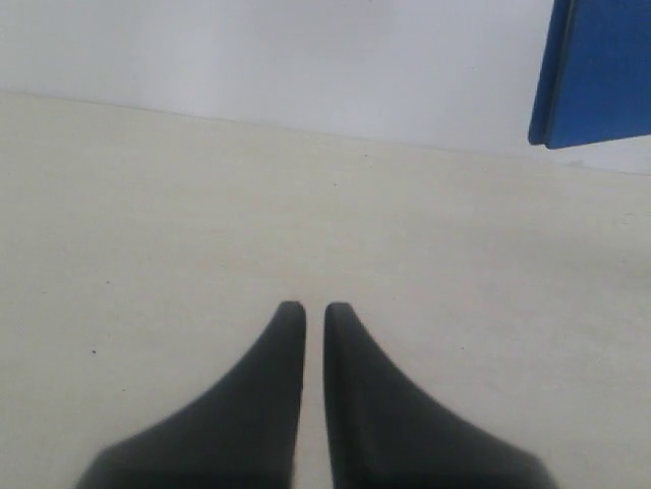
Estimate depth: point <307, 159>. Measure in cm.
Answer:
62.7 centimetres.
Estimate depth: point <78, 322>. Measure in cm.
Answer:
35.8 centimetres.
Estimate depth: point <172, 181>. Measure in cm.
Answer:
53.9 centimetres.
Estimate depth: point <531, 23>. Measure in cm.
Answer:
60.3 centimetres.
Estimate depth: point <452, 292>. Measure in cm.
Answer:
43.7 centimetres.
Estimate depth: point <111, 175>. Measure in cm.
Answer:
53.3 centimetres.
